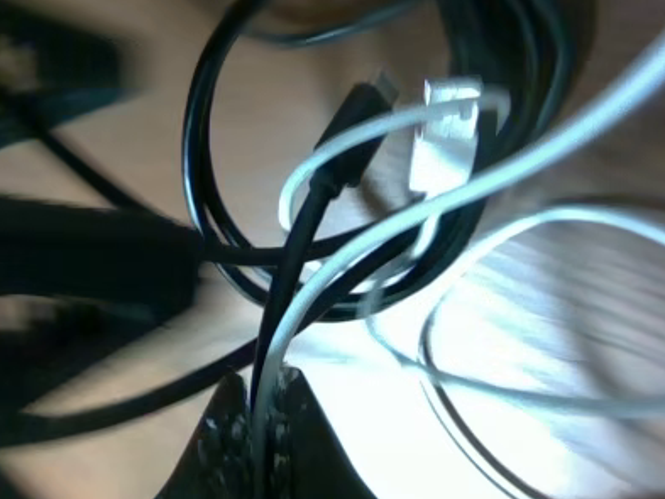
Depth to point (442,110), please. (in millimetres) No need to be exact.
143 mm

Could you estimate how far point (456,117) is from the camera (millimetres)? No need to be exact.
142 mm

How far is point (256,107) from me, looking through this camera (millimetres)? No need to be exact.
178 mm

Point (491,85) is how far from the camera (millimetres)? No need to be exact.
140 mm

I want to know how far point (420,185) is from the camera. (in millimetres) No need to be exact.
153 mm

